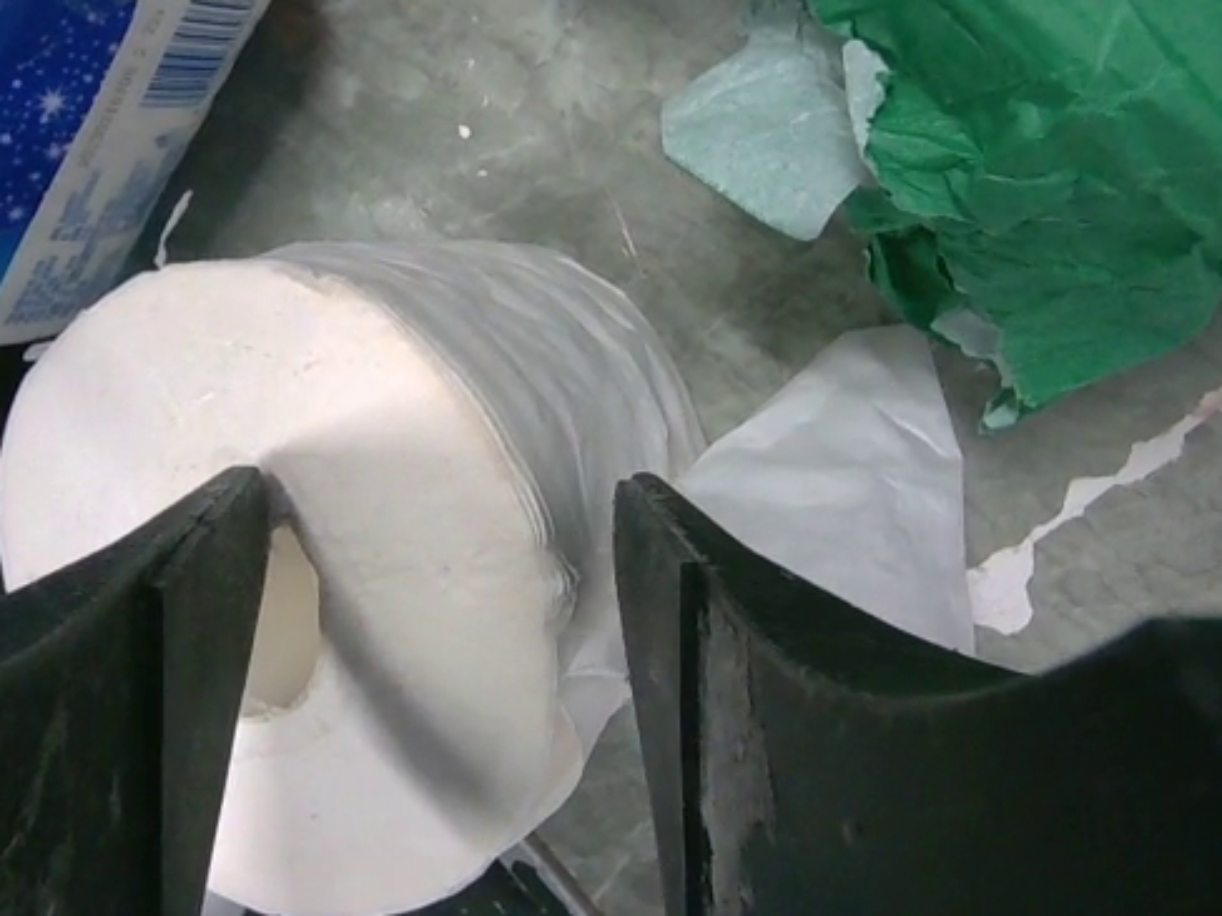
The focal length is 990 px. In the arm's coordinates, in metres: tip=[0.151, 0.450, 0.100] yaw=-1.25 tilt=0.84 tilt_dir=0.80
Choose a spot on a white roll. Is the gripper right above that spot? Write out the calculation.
White roll: at (442, 405)
Going straight down, the gripper lands at: (460, 478)
Offset right in the picture ~ 0.003 m
Offset up in the picture ~ 0.014 m
Picture right, in the arm's axes = (cos(yaw), sin(yaw)) = (cos(-1.25), sin(-1.25)) = (0.315, -0.949)
Picture up, in the arm's axes = (-sin(yaw), cos(yaw)) = (0.949, 0.315)
Move = offset right * picture right + offset up * picture up = 0.003 * (0.315, -0.949) + 0.014 * (0.949, 0.315) = (0.014, 0.002) m
Goal = tip + move = (0.151, 0.450) + (0.014, 0.002) = (0.165, 0.452) m
Distance to move = sqrt(0.014**2 + 0.002**2) = 0.014 m
Lined up (within 0.02 m)? 0.014 < 0.02, so yes
